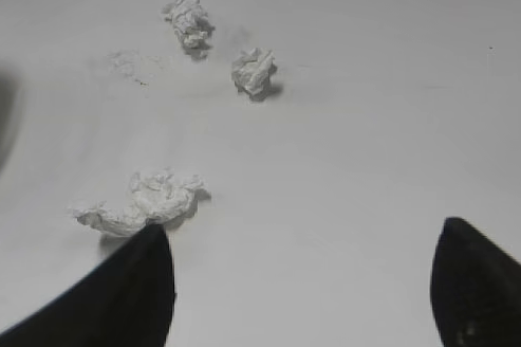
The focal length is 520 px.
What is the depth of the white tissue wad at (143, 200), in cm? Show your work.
Actual size ≈ 8.5 cm
Edges: (76, 219), (203, 185)
Apparent size = √((203 − 76)² + (219 − 185)²) = 131 px
Depth = focal length × actual size ÷ apparent size = 520 × 8.5 ÷ 131 = 33.7 cm
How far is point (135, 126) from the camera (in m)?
0.41
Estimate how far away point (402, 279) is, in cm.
34.2
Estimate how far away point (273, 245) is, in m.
0.35
